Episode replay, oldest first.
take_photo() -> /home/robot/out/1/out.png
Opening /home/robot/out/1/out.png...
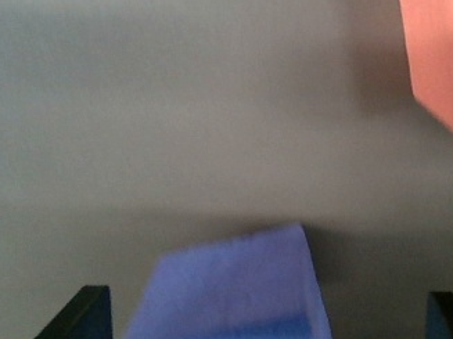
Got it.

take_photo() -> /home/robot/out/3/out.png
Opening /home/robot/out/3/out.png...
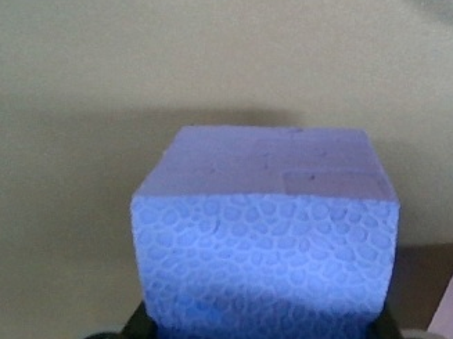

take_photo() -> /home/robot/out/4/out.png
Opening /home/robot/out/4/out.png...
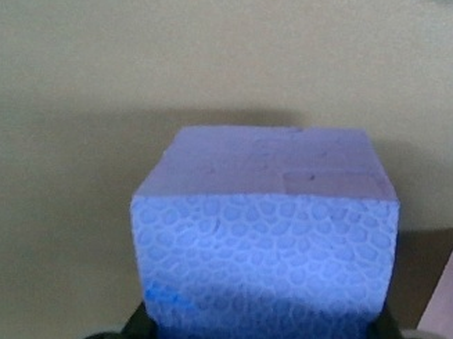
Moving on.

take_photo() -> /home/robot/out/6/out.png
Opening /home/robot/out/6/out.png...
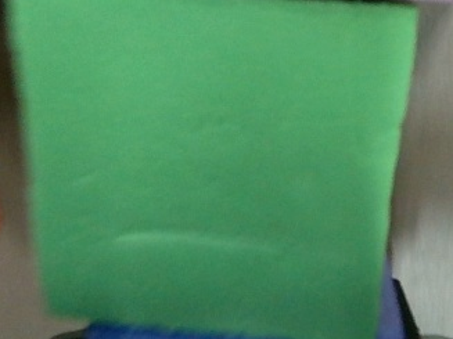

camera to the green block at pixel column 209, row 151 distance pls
82 millimeters
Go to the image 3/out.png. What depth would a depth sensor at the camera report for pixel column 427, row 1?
192 millimeters
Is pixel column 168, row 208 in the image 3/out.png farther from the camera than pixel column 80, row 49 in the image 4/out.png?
no
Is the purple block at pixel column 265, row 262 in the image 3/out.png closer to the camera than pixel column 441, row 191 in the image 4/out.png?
yes
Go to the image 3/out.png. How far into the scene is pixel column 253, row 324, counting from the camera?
129 millimeters
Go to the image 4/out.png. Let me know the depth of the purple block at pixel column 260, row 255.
123 millimeters
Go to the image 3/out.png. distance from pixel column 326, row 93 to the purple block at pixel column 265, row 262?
102 millimeters
